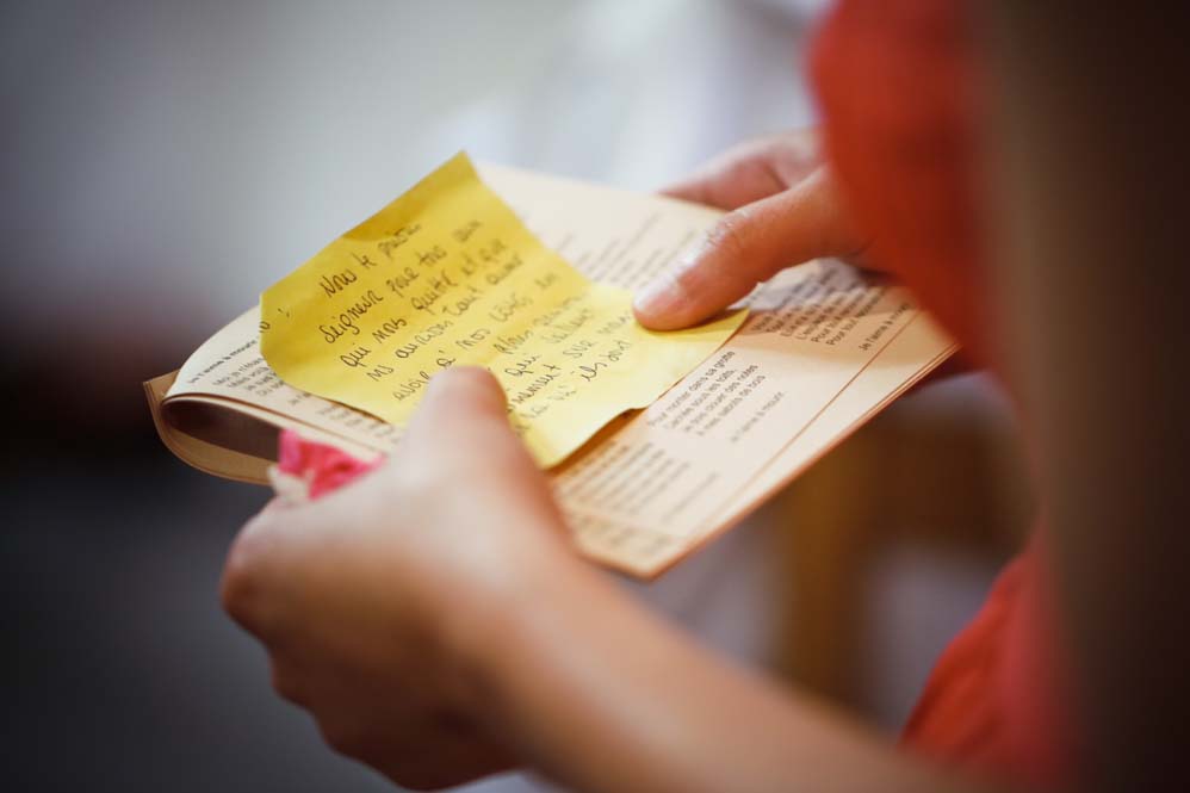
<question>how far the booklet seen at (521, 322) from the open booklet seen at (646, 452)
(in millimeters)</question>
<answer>~58 mm</answer>
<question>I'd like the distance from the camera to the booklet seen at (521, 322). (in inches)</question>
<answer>~12.3 in</answer>
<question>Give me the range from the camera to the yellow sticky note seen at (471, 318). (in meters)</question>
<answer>~0.312 m</answer>
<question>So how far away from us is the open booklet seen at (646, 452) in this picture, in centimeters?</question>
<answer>~27.2 cm</answer>
